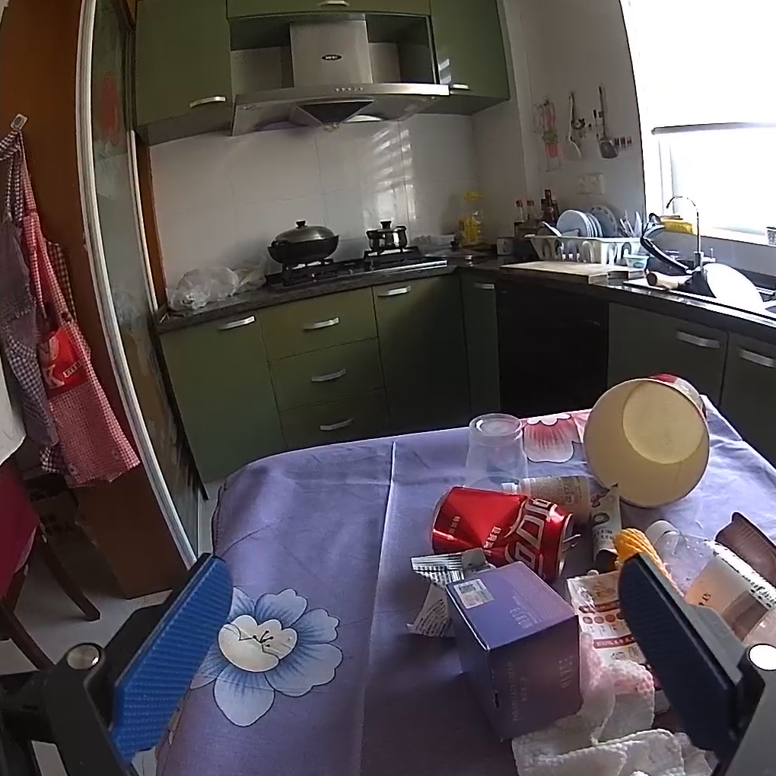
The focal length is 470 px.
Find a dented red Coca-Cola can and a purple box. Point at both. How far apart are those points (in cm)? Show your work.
Dented red Coca-Cola can: at (510, 526), depth ≈ 36.4 cm
Purple box: at (514, 629), depth ≈ 22.3 cm
Offset across the image ≈ 3.4 cm
Depth offset = 36.4 - 22.3 = 14.1 cm
Straight-line distance = √(offset across the image² + depth offset²) = √(3.4² + 14.1²) = 14.5 cm
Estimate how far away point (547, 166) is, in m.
1.924
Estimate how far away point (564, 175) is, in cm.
185.8
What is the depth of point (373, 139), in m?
2.043
